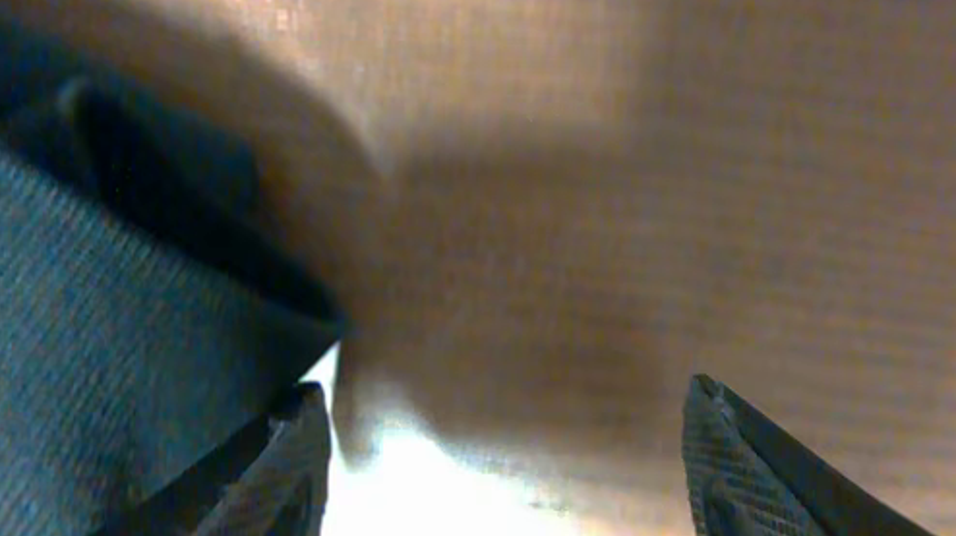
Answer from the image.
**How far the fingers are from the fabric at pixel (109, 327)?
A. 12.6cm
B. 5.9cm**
B.

